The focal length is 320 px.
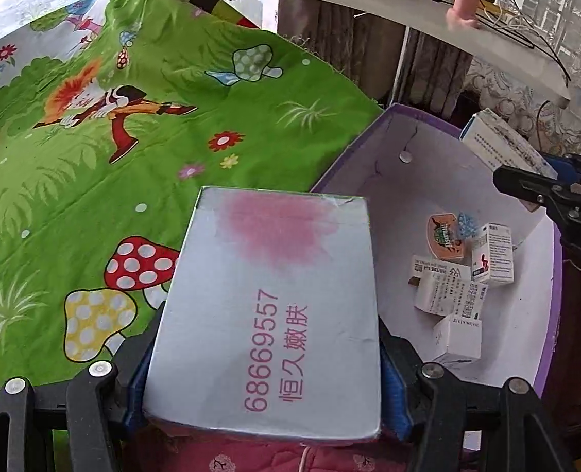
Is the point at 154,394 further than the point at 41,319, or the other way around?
the point at 41,319

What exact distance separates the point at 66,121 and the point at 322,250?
0.407 m

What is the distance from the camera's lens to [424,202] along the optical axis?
1.333 ft

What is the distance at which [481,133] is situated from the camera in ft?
0.570

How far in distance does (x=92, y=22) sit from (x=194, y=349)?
0.605 metres

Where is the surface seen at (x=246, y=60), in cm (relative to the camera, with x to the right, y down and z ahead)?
(-5.3, -22.2, 35.5)

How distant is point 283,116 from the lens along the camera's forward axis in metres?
0.314

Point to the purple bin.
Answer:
[549, 278]

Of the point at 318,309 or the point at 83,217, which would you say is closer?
the point at 318,309

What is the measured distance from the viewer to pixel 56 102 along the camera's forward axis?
1.153 ft

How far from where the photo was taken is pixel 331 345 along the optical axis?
8.6 cm

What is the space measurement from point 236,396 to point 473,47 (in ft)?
1.539

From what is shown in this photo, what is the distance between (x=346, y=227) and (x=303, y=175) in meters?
0.166

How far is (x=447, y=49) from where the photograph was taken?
1103mm

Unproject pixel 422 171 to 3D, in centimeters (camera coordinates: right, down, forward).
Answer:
(17.6, -8.4, 39.1)

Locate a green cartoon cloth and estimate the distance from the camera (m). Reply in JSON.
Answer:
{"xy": [64, 186], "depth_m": 0.255}

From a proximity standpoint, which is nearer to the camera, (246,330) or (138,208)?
(246,330)

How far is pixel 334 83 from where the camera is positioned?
1.166 feet

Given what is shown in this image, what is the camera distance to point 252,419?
7.3 centimetres
